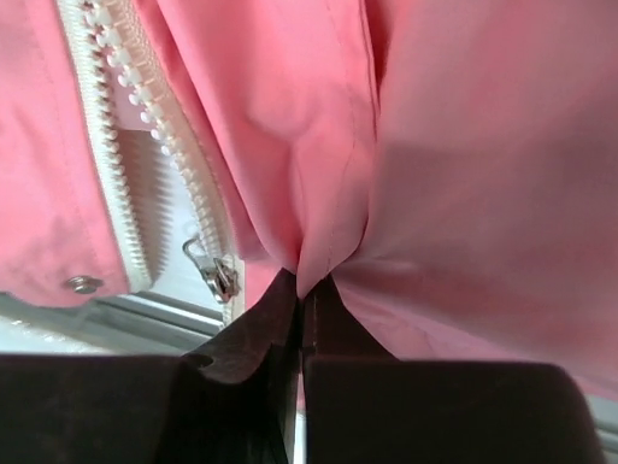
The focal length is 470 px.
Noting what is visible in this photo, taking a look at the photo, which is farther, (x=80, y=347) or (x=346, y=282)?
(x=80, y=347)

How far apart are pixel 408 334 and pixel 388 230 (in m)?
0.05

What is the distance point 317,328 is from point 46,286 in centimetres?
10.8

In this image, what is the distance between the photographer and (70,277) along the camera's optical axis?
0.15 meters

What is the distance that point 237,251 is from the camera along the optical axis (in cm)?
13.5

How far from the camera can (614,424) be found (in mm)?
168

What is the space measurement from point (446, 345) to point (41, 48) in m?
0.14

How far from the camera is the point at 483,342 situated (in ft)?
0.48

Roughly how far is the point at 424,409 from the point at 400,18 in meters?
0.08

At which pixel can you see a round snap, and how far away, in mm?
(82, 282), 157 mm

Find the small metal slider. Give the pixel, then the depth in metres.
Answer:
[216,274], 0.151 metres

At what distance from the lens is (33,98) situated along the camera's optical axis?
4.35 inches

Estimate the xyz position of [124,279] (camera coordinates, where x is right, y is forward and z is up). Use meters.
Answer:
(-0.061, 0.160, -0.016)

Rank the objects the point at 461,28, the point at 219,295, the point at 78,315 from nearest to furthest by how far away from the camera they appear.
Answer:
the point at 461,28
the point at 219,295
the point at 78,315

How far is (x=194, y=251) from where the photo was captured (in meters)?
0.15

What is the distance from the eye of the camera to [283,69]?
100 millimetres

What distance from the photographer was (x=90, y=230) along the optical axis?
0.457ft

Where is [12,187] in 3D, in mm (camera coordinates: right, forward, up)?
(-80, 128, 12)

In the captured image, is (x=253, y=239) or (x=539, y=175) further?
(x=253, y=239)
